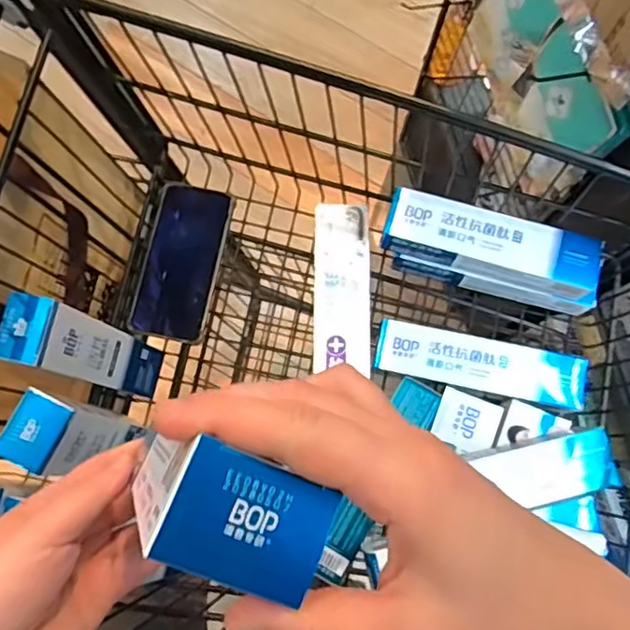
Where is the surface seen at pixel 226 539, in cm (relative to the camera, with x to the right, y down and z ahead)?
(-2.5, 6.4, 17.3)

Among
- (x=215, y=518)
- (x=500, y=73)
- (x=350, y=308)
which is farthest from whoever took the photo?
(x=500, y=73)

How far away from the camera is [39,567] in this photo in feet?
0.902

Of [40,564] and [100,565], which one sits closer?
[40,564]

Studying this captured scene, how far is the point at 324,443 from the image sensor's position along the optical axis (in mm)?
175

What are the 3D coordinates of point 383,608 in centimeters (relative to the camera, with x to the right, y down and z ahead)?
(2.0, 8.5, 17.7)

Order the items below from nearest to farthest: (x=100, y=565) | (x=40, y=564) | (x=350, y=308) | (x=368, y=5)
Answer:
(x=40, y=564), (x=100, y=565), (x=350, y=308), (x=368, y=5)

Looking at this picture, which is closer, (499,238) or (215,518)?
(215,518)

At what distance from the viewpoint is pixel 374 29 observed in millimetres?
1609

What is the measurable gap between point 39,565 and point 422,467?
0.644 feet

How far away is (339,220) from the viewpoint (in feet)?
2.015

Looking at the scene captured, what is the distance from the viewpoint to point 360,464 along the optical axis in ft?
0.573

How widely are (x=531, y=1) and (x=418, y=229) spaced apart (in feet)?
1.057

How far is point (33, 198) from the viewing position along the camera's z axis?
502 millimetres

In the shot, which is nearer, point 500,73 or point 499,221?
point 499,221

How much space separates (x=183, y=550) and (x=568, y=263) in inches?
19.09

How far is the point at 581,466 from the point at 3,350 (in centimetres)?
46.6

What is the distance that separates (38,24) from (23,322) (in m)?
0.212

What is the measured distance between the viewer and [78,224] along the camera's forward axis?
0.550 metres

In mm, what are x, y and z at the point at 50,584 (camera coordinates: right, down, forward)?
(-121, 124, 280)

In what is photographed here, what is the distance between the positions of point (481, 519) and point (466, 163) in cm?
94.0

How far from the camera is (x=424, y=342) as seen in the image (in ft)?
1.922

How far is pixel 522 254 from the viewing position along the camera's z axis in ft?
1.832
